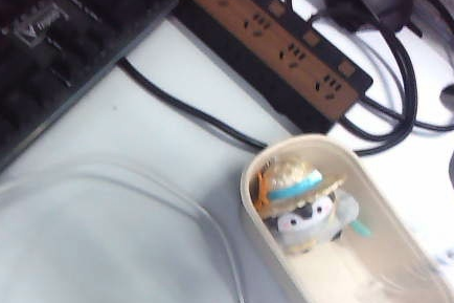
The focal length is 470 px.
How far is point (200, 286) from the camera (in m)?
0.34
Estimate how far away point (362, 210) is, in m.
0.38
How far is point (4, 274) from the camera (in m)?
0.30
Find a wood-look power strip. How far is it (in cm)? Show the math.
Pixel: (307, 79)
Edge pixels: (236, 72), (289, 11)
Size in pixels = sqrt((289 - 236)^2 + (72 - 11)^2) = 81 px
Physical size: about 7.4 cm
Distance from the camera = focal length * physical size / size in pixels = 470 * 7.4 / 81 = 42.9 cm
